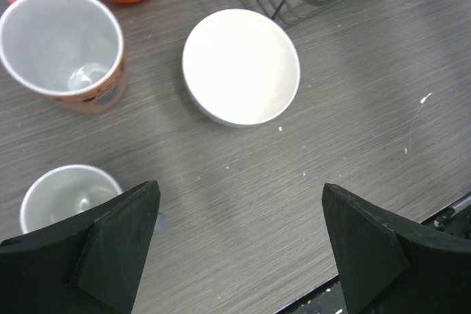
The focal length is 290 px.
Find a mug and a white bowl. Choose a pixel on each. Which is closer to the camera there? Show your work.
Mug: pixel (58, 30), depth ~ 24.1 cm
White bowl: pixel (241, 70), depth ~ 29.1 cm
Compare the depths: 24.1 < 29.1
Answer: mug
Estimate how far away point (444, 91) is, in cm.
43.4
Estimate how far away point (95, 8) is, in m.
0.22
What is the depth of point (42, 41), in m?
0.24
